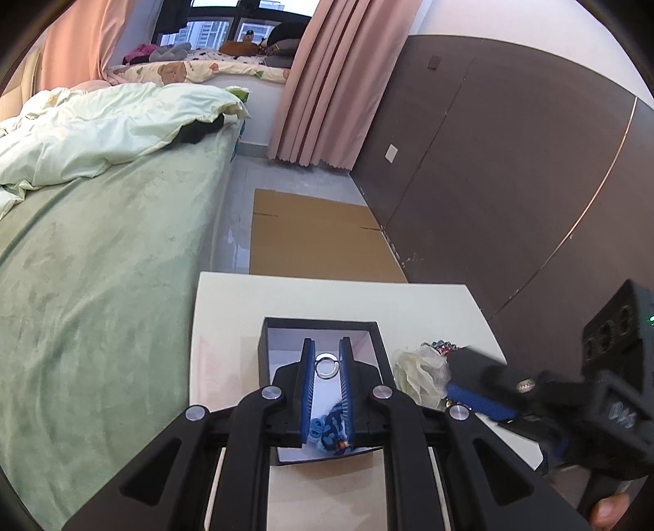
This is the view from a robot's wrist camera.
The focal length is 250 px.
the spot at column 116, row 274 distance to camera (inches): 9.0
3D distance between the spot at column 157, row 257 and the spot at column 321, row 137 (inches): 58.0
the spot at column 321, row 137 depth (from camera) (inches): 56.3
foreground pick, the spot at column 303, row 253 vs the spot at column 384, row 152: spot at column 303, row 253
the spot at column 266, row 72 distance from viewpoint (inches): 43.9
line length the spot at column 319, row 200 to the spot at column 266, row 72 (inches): 36.4
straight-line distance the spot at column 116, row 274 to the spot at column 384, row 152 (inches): 58.2
